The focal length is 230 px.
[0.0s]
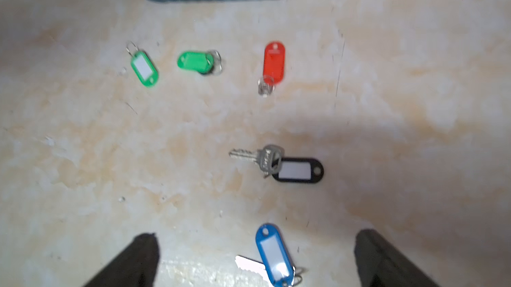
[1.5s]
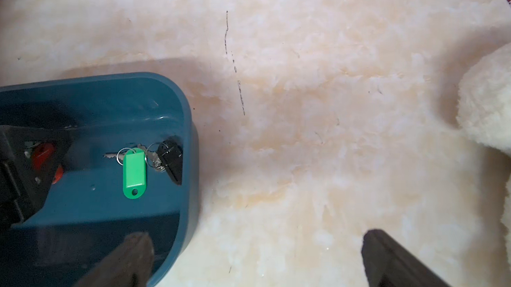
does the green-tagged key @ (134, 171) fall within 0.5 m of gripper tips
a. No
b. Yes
b.

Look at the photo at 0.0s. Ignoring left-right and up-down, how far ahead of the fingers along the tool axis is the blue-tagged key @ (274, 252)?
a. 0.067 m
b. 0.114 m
a.

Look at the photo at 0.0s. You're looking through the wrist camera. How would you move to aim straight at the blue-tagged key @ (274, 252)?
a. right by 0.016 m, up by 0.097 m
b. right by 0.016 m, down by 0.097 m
b.

